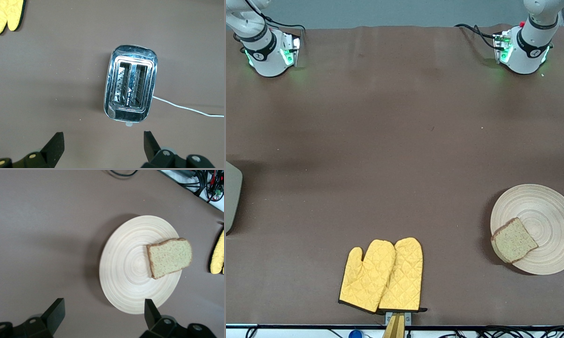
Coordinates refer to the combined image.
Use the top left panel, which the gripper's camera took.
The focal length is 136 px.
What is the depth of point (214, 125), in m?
0.63
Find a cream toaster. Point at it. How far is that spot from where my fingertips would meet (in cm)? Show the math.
Where the fingertips would meet: pixel (103, 134), depth ~ 16.4 cm
Cream toaster: pixel (131, 87), depth ~ 43.0 cm
Forward = object depth - fingertip depth = 43.0 - 16.4 = 26.6 cm
Right of the fingertips ~ 7.1 cm
Down from the fingertips ~ -4.9 cm
Straight-line distance = sqrt(forward**2 + right**2 + down**2) = sqrt(26.6**2 + 7.1**2 + (-4.9)**2) = 28.0 cm
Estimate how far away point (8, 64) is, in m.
0.59
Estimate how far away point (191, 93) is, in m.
0.61
